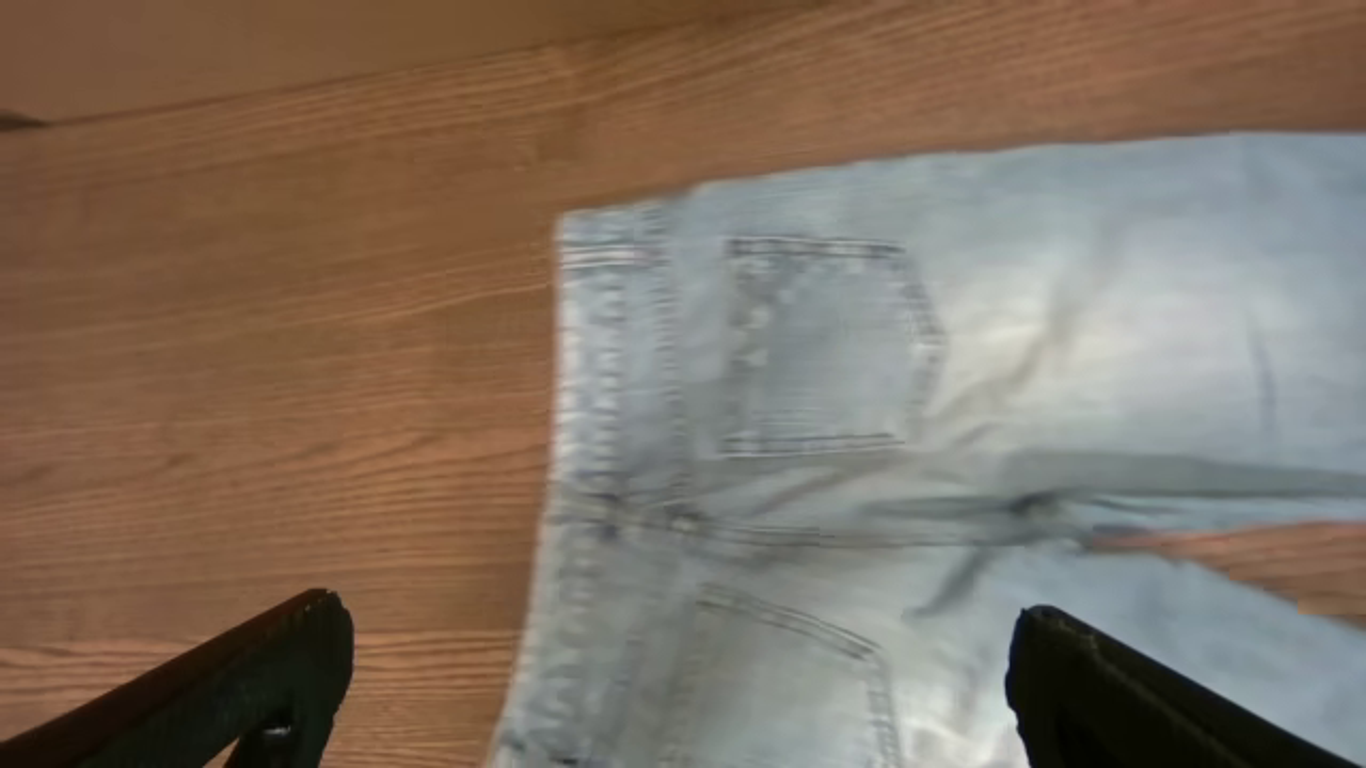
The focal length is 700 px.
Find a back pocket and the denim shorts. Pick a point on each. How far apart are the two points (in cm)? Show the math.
Back pocket: at (837, 338), depth ~ 41.5 cm
Denim shorts: at (942, 363), depth ~ 40.5 cm
Offset in the image plane ~ 6.1 cm
Depth offset = 41.5 - 40.5 = 1.0 cm
Straight-line distance = sqrt(offset in the image plane**2 + depth offset**2) = sqrt(6.1**2 + 1.0**2) = 6.2 cm
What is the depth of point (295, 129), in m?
0.483
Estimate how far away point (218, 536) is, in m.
0.456
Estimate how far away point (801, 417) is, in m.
0.413
